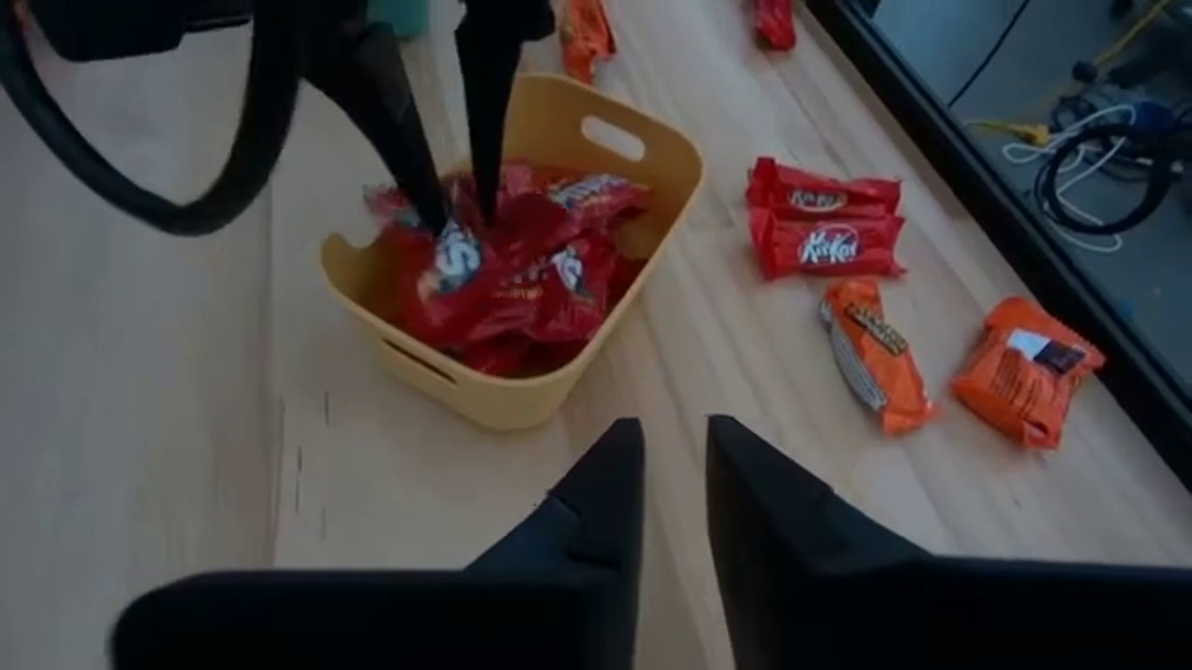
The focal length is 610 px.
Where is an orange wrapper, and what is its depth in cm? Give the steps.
Location: (870, 350)
Endpoints: (837, 283), (910, 428)
Span in the image = sqrt((910 - 837)^2 + (428 - 283)^2) = 162 px
Real span ≈ 7.4 cm
Depth = focal length * real span / span in the image = 610 * 7.4 / 162 = 27.9 cm
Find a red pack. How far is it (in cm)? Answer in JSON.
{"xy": [805, 248], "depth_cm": 30.7}
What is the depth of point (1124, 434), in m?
0.289
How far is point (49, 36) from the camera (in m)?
0.157
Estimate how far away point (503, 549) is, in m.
0.063
